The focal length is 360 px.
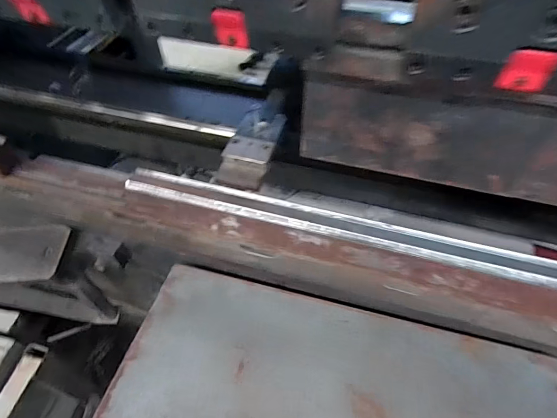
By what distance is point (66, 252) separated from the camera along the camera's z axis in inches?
23.52

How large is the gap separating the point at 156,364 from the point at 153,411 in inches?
2.17

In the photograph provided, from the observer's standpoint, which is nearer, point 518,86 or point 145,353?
point 518,86

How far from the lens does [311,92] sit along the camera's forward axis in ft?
1.041

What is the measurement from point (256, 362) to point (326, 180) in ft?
1.191

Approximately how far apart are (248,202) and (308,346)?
0.209 meters

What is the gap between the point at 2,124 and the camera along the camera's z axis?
1016 millimetres

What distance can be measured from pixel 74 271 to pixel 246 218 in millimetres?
365

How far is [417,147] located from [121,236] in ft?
1.639

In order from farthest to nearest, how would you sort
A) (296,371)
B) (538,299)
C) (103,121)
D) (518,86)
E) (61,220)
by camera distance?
(103,121) → (61,220) → (296,371) → (538,299) → (518,86)

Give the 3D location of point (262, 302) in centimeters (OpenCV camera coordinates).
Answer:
(-2.3, 13.7, 52.8)

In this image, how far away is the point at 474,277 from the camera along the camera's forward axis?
406mm

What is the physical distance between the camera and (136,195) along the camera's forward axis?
492 mm

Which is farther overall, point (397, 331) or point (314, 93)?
point (397, 331)

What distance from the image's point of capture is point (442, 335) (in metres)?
0.496

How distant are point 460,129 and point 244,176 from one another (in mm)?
266

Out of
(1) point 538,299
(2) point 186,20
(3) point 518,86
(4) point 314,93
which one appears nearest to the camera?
(3) point 518,86

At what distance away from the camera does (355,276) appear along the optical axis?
48.5cm

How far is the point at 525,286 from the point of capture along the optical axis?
391mm

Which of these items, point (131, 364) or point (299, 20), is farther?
point (131, 364)

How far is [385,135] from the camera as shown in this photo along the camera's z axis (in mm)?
326

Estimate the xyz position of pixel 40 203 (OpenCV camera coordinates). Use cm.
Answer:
(-39.0, -0.9, 59.4)

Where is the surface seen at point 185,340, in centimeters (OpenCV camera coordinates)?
(-12.7, 17.9, 49.7)
